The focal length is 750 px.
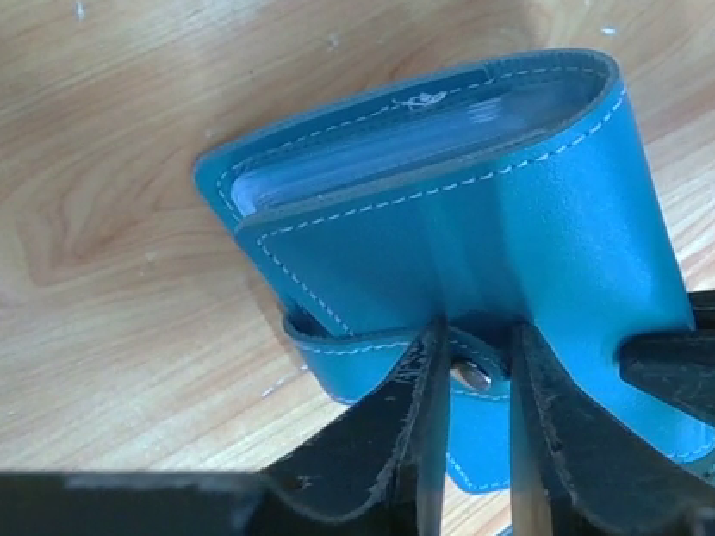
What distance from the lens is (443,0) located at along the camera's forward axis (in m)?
0.15

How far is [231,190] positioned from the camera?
0.461 ft

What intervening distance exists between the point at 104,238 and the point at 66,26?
0.123 feet

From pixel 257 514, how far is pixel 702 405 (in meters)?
0.13

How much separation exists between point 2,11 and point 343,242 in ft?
0.20

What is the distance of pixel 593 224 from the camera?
0.400ft

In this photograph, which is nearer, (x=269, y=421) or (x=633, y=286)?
(x=633, y=286)

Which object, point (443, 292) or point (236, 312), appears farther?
point (236, 312)

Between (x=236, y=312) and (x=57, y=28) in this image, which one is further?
(x=236, y=312)

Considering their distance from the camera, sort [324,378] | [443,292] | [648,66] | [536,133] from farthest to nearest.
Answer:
[648,66]
[324,378]
[443,292]
[536,133]

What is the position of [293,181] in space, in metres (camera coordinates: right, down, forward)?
(-0.011, -0.015, 0.135)

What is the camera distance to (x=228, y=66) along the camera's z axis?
0.444ft

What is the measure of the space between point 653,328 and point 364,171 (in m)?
0.07

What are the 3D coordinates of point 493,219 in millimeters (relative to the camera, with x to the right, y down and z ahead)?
(22, -8, 121)

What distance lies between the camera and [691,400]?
0.14m

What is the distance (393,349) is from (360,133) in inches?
1.64

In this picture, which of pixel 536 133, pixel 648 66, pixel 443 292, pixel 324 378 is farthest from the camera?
pixel 648 66

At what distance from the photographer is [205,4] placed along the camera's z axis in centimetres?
12.8

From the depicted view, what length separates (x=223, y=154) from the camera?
139mm

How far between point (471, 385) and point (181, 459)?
70 millimetres

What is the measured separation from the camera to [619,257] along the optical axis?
0.419ft

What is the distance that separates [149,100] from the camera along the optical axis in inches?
5.23

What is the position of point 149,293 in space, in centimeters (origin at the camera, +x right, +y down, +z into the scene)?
(-3.9, 0.5, 15.1)
